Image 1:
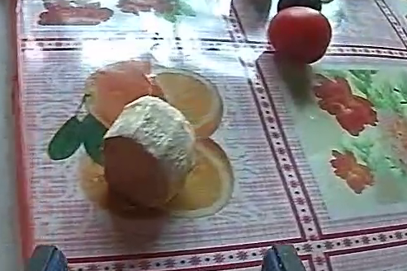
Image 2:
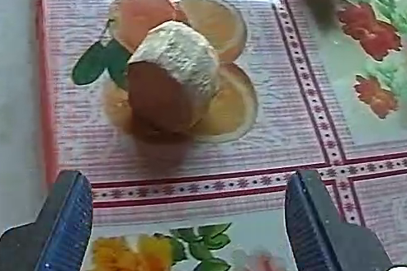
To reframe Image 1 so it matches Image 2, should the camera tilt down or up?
down
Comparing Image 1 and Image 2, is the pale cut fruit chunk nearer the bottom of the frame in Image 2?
no
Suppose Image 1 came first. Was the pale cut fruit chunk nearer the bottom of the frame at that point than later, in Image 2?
yes
